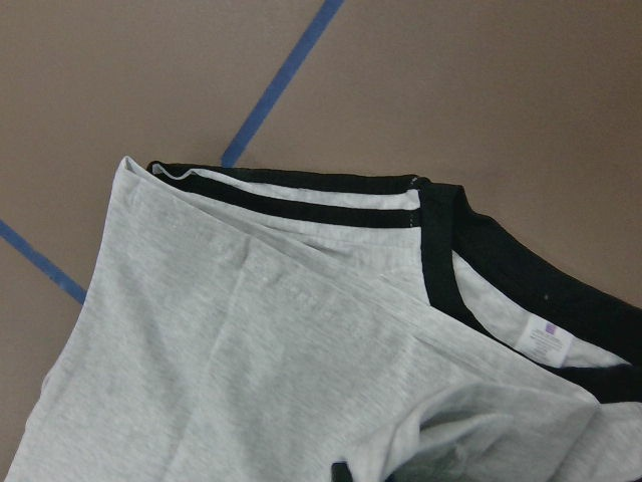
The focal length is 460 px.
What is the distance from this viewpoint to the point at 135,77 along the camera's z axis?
310 mm

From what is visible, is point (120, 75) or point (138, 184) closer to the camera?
point (138, 184)

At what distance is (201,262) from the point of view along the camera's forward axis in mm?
294

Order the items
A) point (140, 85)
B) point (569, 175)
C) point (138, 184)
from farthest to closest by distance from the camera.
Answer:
point (140, 85)
point (138, 184)
point (569, 175)

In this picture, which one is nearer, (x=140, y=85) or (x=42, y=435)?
(x=140, y=85)

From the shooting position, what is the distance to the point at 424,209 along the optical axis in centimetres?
27.1

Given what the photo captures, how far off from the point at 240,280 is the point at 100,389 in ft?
0.427

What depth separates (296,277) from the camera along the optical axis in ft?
0.935

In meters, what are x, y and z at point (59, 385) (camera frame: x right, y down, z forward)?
(-0.183, 0.102, 0.323)

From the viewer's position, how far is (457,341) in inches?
10.73

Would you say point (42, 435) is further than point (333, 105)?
Yes

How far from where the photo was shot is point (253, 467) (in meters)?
0.301

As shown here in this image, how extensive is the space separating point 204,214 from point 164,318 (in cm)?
7.9

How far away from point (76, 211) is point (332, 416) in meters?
0.222

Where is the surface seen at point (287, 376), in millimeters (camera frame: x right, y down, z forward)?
(-22, 87, 294)

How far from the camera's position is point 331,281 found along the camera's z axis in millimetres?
284

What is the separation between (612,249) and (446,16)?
0.530 feet

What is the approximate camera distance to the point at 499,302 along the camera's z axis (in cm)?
26.9

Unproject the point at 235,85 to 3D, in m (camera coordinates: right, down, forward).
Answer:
(-0.056, -0.098, 0.296)

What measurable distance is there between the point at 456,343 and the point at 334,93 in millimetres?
167

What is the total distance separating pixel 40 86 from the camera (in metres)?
0.325

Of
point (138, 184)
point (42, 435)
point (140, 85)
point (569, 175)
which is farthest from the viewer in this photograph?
point (42, 435)
